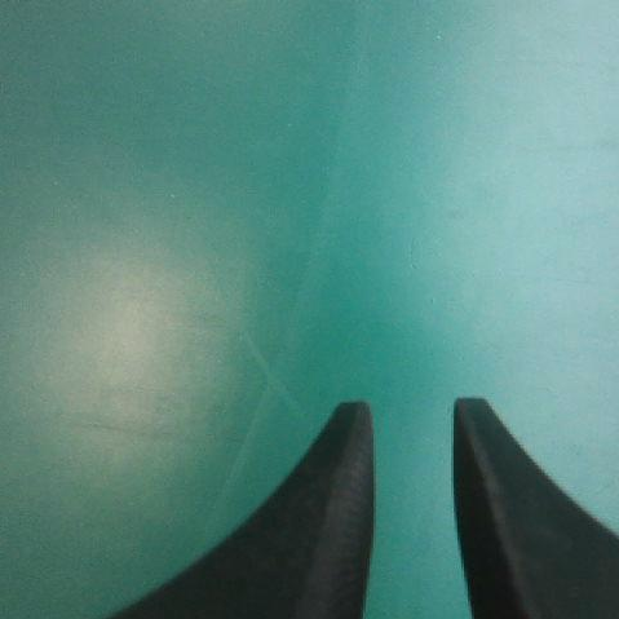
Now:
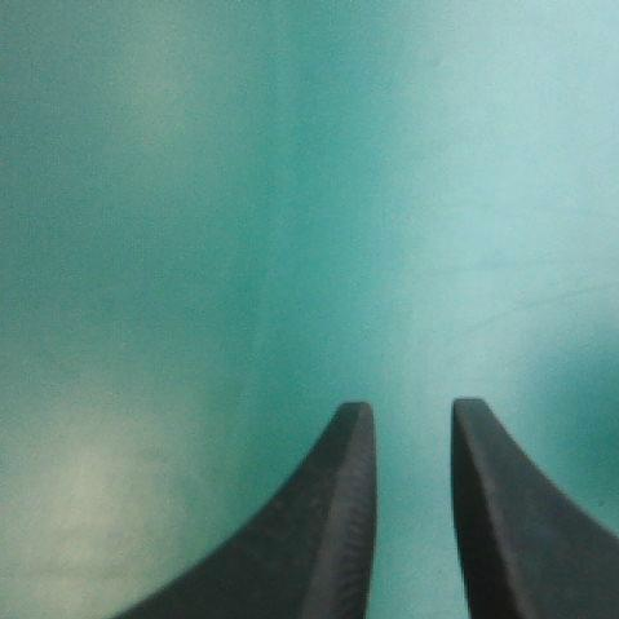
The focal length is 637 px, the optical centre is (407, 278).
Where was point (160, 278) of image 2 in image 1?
[221, 121]
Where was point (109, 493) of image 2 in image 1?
[159, 354]
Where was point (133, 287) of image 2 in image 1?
[190, 128]
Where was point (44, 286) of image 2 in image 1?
[88, 114]
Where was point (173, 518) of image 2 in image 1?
[226, 389]
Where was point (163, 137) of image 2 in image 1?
out of view
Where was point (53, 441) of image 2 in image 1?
[99, 292]
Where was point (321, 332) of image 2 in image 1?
[400, 206]
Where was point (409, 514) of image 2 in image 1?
hidden
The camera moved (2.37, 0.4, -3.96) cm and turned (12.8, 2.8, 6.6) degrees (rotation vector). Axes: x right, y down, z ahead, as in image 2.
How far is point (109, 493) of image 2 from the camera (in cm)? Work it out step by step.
Same point in image 1: (159, 354)
Lens distortion: small
With the camera's turn undone = (159, 354) rotated by (-12.8, -2.8, -6.6) degrees = (126, 541)
Parallax in y = 541 - 493 = 48 px
Pixels from centre = 541 - 278 = 263 px
Depth = (focal length * move down - pixels from centre * move ahead) / parallax = (637 * 0.4 - 263 * (-3.96)) / 48 = (254.8 - (-1041.48)) / 48 = 1296.28 / 48 = 27.0 cm
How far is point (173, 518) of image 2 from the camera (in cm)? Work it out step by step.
Same point in image 1: (226, 389)
Lens distortion: small
With the camera's turn undone = (226, 389) rotated by (-12.8, -2.8, -6.6) degrees = (201, 572)
Parallax in y = 572 - 518 = 54 px
Pixels from centre = 572 - 278 = 294 px
Depth = (focal length * move down - pixels from centre * move ahead) / parallax = (637 * 0.4 - 294 * (-3.96)) / 54 = (254.8 - (-1164.24)) / 54 = 1419.04 / 54 = 26.3 cm
